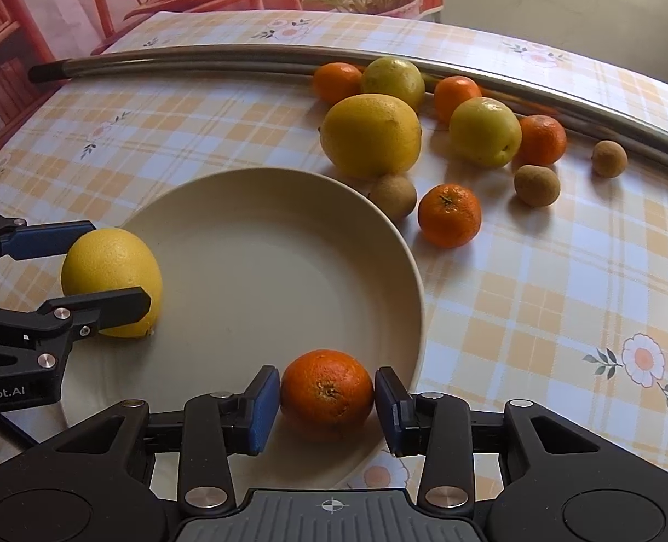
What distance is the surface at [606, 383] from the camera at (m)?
0.170 metres.
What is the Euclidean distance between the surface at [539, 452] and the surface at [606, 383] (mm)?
150 millimetres.
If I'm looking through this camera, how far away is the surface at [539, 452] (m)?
0.063 metres.
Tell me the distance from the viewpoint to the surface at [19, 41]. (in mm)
466 millimetres.
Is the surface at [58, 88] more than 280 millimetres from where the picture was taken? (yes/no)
Yes.
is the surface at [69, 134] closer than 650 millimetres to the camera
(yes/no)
Yes.
